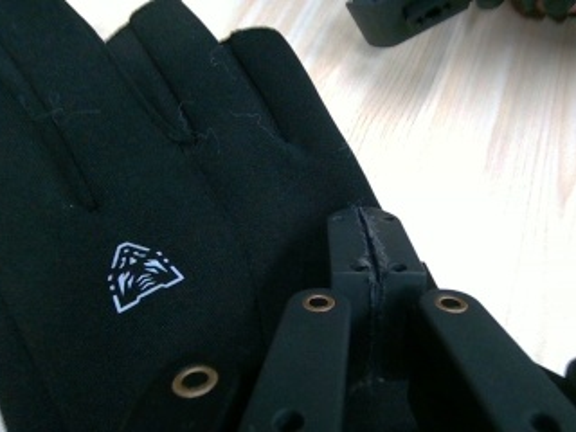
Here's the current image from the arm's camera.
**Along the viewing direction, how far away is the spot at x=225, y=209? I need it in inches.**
4.5 in

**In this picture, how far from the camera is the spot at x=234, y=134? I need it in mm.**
129 mm

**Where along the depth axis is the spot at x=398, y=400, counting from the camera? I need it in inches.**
3.7 in

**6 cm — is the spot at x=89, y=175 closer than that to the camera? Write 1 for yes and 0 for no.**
0

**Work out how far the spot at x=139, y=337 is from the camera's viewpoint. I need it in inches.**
3.6 in

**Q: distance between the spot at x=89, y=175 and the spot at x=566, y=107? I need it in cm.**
21.2 cm

